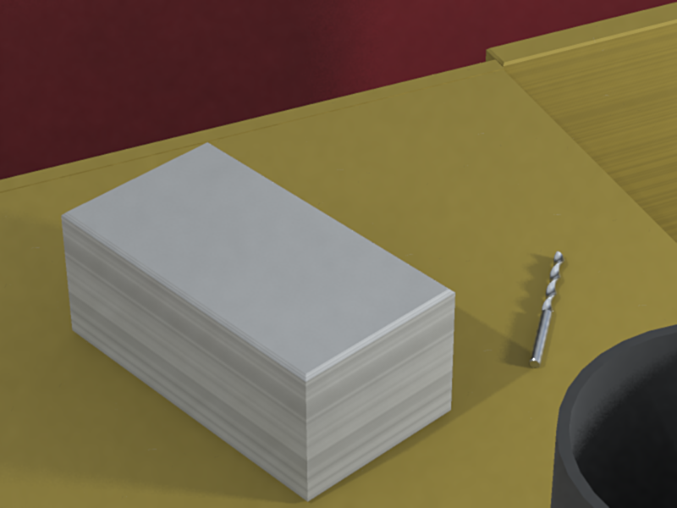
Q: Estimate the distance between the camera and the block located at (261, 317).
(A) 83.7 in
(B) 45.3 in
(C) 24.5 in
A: (C)
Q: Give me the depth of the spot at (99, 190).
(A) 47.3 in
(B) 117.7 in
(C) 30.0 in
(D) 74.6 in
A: (C)
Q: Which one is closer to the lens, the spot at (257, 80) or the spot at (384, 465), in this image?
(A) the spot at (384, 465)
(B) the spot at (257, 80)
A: (A)
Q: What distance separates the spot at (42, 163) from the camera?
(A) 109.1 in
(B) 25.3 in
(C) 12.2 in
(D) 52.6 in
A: (D)
